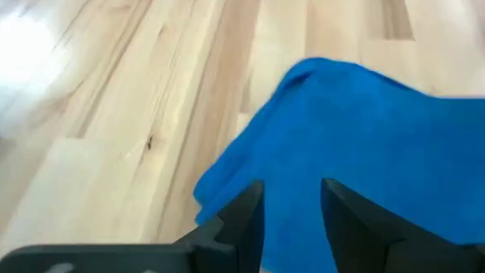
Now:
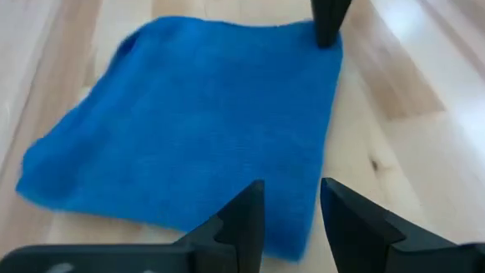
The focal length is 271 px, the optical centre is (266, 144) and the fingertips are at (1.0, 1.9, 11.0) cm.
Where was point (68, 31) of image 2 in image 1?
[227, 45]
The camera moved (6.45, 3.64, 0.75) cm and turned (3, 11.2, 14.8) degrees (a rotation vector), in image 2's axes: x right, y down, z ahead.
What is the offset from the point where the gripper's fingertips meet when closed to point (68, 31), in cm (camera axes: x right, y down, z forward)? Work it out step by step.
Match in image 1: (227, 45)
Lens distortion: small
With the camera's turn undone = (227, 45) rotated by (-3, -11.2, -14.8) degrees = (149, 76)
Parallax in x = 149 - 68 = 81 px
Pixels from centre = 149 - 266 = -117 px
Depth = (focal length * move right - pixels from centre * move ahead) / parallax = (271 * 6.45 - (-117) * 0.75) / 81 = (1747.95 - (-87.75)) / 81 = 1835.7 / 81 = 22.7 cm
Right of the camera: about -16.8 cm
Down from the camera: about -9.6 cm
From the fingertips = (right, down, depth) - fingertips = (-16.8, -9.6, 22.7) - (1.0, 1.9, 11.0) = (-17.8, -11.5, 11.7) cm
If I closed now, would that point be between the fingertips? no
